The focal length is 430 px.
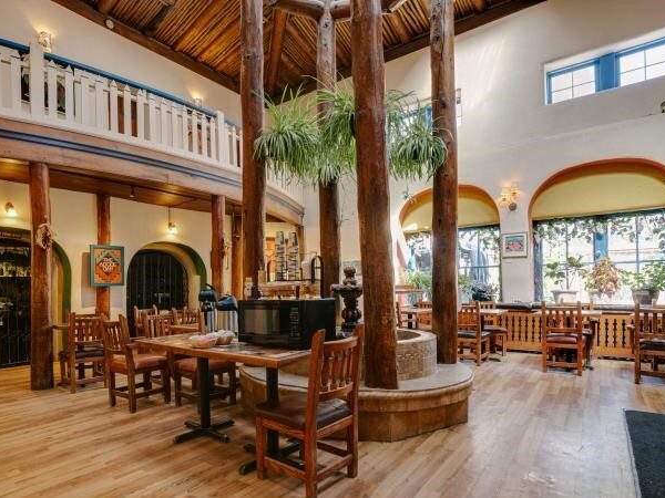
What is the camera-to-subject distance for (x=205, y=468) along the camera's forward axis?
2748mm

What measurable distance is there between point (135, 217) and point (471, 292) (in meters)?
6.35

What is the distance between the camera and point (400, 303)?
26.5ft

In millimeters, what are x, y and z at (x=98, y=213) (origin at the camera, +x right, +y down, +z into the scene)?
(-4006, -613, 6994)

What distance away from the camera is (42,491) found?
94.3 inches

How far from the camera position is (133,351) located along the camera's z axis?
4229 mm

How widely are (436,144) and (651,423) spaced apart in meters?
2.96

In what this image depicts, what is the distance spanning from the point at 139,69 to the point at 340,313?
6.86 m

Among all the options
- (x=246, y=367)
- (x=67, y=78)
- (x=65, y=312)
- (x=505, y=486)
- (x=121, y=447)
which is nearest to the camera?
(x=505, y=486)

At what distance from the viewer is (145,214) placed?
786cm

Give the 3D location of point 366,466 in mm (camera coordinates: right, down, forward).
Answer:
(208, 1403, 2801)

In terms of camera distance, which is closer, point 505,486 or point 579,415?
point 505,486

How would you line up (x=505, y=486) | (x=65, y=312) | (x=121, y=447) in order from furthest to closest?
(x=65, y=312) → (x=121, y=447) → (x=505, y=486)

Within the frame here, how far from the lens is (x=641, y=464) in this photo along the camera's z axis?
2987mm

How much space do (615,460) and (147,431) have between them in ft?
11.2

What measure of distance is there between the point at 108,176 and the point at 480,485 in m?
5.48

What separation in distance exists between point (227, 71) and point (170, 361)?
311 inches

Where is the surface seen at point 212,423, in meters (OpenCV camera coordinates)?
(-1.03, 1.48, 3.57)

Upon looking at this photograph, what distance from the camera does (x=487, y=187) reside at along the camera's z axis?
8033 mm

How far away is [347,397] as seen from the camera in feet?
8.60

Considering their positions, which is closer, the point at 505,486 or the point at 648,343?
the point at 505,486

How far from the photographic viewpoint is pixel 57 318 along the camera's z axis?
21.4 ft
